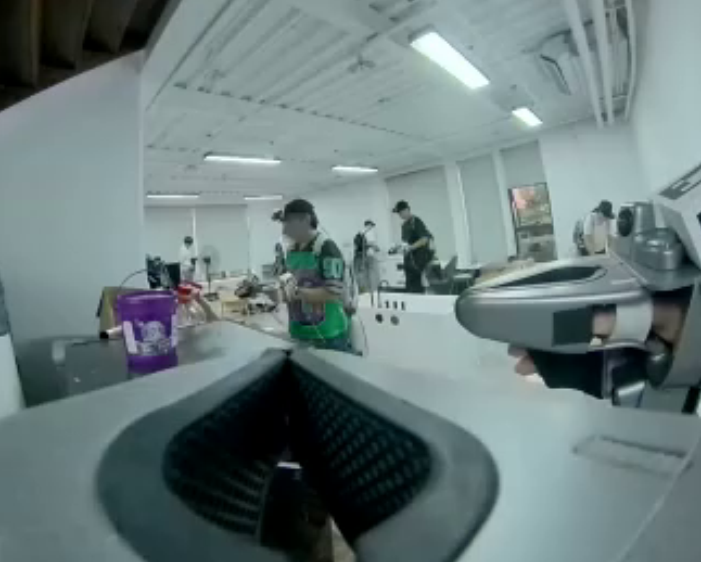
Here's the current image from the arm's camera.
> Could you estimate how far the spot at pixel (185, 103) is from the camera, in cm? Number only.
245.6
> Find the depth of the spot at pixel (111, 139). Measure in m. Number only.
1.521
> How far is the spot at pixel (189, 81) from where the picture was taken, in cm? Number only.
223.8
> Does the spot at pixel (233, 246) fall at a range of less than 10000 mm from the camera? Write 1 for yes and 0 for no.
1
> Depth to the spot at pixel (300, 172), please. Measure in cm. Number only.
519.5
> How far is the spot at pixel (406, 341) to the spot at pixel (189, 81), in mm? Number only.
3311
